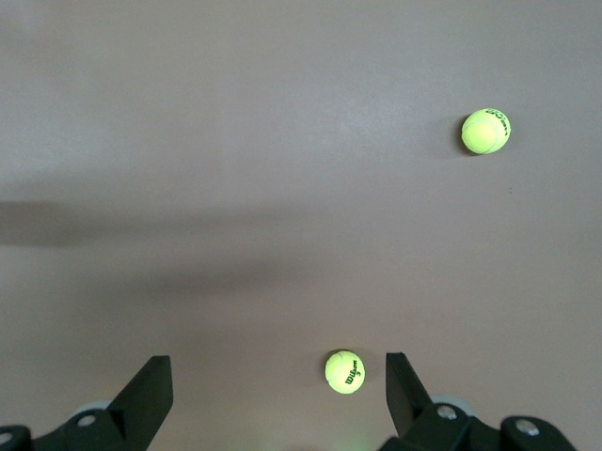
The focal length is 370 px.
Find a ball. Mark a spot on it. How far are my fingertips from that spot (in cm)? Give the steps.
Where the fingertips would meet: pixel (279, 359), depth ≈ 16.4 cm
Ball: pixel (485, 129), depth ≈ 52.6 cm
Forward = object depth - fingertip depth = 52.6 - 16.4 = 36.2 cm
Right of the fingertips ≈ 27.6 cm
Down from the fingertips ≈ -20.2 cm
Total distance = √(forward² + right² + down²) = √(36.2² + 27.6² + (-20.2)²) = 49.8 cm
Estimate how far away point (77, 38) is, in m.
0.565
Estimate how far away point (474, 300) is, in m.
0.638
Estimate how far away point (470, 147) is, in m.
0.553
